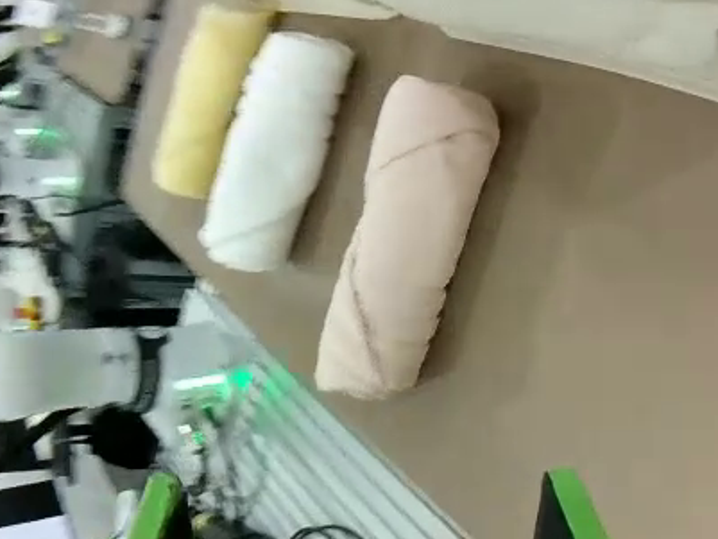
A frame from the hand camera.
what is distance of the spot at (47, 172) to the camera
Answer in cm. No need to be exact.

Depth: 193 cm.

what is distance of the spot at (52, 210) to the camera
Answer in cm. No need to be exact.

Depth: 187 cm.

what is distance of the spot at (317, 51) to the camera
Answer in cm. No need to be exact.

Depth: 52 cm.

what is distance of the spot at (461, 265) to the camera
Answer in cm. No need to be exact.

Depth: 44 cm.

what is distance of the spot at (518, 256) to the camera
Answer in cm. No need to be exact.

Depth: 40 cm.

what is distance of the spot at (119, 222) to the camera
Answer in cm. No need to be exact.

Depth: 189 cm.

